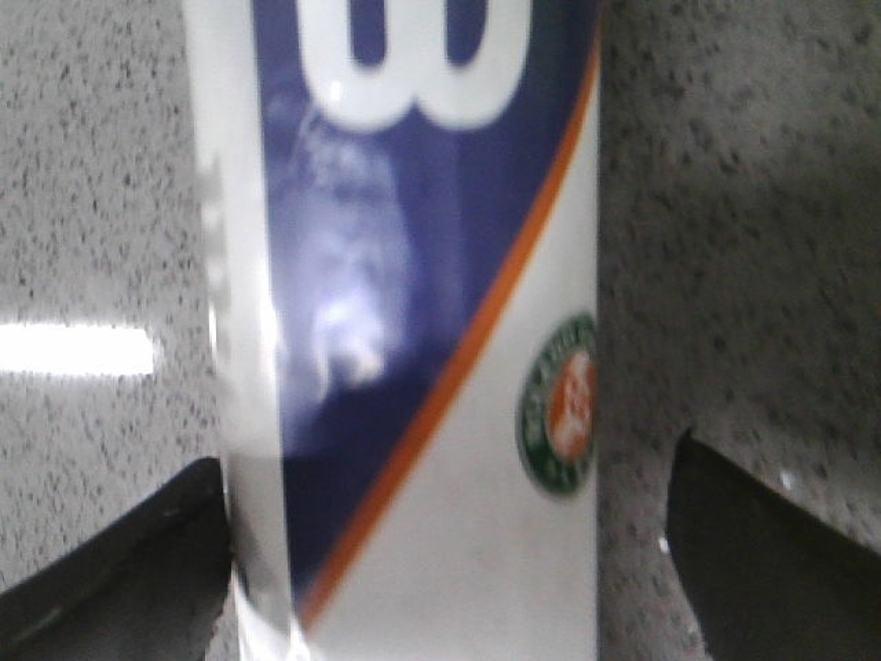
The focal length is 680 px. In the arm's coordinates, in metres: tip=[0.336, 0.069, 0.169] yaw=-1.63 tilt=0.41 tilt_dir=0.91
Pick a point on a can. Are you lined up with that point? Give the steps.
Can: pixel (395, 150)
Spot straight below the gripper: (453, 500)
Offset right in the image ≈ 0.005 m (measured in the arm's xy plane; from this camera angle, the point appears left of the landing spot)
Offset up in the image ≈ 0.055 m
Image right, in the arm's axes = (cos(yaw), sin(yaw)) = (cos(-1.63), sin(-1.63)) = (-0.059, -0.998)
Image up, in the arm's axes = (-sin(yaw), cos(yaw)) = (0.998, -0.059)
Move = offset right * image right + offset up * image up = 0.005 * (-0.059, -0.998) + 0.055 * (0.998, -0.059) = (0.055, -0.008) m
New position = tip + move = (0.336, 0.069) + (0.055, -0.008) = (0.391, 0.061) m
Distance to move = sqrt(0.055^2 + (-0.008)^2) = 0.056 m
Lined up (within 0.02 m)? 0.056 >= 0.02, so no
